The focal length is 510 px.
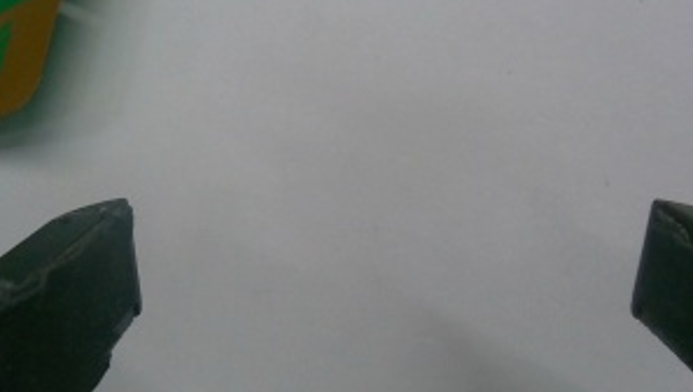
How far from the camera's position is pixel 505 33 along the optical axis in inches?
7.89

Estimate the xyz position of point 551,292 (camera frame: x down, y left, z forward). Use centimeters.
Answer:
(2.8, -5.9, 14.7)

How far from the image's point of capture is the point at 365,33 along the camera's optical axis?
0.663 feet

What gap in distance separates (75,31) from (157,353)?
14.6 cm

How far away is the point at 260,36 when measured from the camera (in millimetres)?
204

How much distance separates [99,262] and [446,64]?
0.498 ft

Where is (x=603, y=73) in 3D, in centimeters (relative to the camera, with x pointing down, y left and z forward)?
(-4.6, -9.6, 18.8)

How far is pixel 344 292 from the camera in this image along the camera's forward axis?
14.8 centimetres

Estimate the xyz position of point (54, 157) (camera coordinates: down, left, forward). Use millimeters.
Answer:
(-14, 103, 176)

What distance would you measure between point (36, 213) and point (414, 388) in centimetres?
13.1

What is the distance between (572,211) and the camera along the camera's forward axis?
160 millimetres

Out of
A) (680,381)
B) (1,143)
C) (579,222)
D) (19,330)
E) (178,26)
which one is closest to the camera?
(19,330)

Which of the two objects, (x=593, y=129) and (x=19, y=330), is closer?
(x=19, y=330)

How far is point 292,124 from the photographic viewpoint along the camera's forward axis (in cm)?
18.0

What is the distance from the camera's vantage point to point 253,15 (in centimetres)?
21.1

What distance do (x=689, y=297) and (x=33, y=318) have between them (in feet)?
0.30

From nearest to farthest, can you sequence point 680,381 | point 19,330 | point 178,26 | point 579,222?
1. point 19,330
2. point 680,381
3. point 579,222
4. point 178,26

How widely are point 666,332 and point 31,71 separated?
185 millimetres

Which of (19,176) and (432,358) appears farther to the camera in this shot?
(19,176)

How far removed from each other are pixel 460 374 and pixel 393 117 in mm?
88

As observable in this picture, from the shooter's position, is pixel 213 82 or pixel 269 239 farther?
pixel 213 82

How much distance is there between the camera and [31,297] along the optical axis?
0.199 feet

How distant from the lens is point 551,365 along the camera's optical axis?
0.14 m
